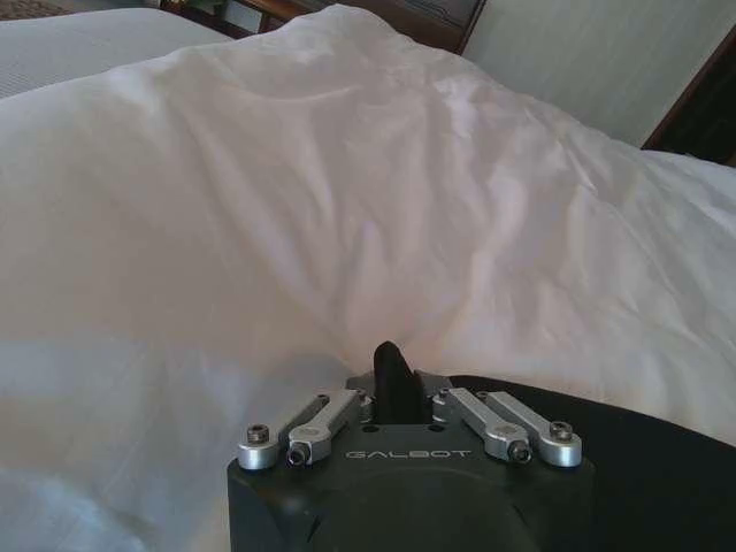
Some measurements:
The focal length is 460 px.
In the real scene, the spot at column 704, row 330 and the spot at column 47, row 260 are separated by 42.6 cm, point to point.
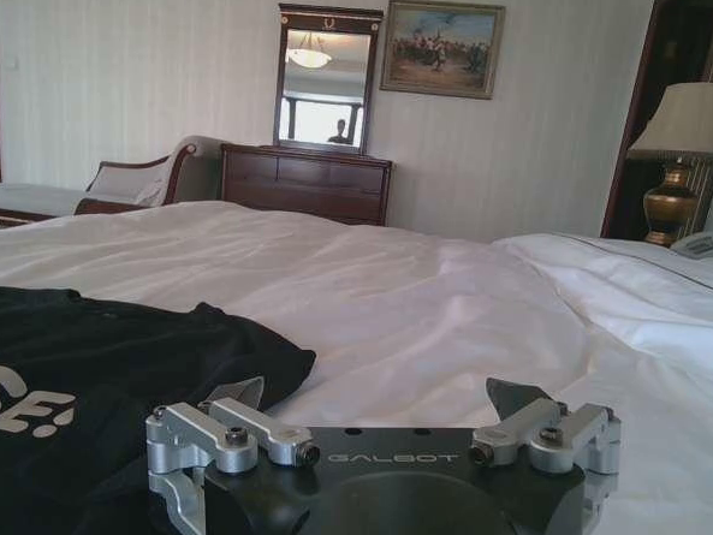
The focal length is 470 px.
In the real scene, the spot at column 208, row 220 and the spot at column 529, row 137 are separated by 277.2 cm, point to point.
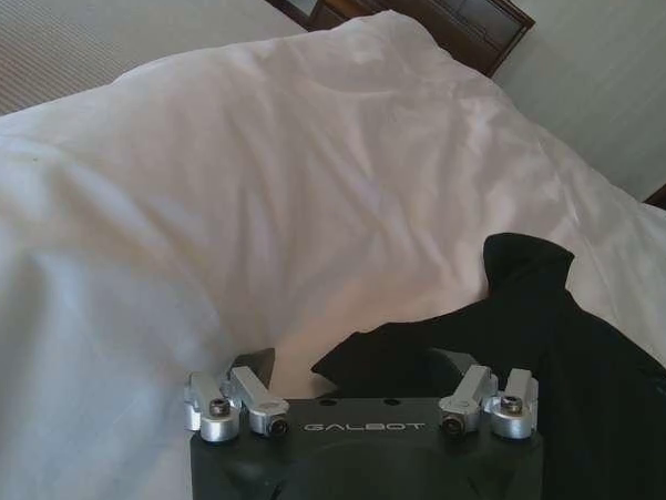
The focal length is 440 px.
In the real scene, the spot at column 139, row 50 and the spot at column 311, row 87 are separated by 43.8 cm, point to point.
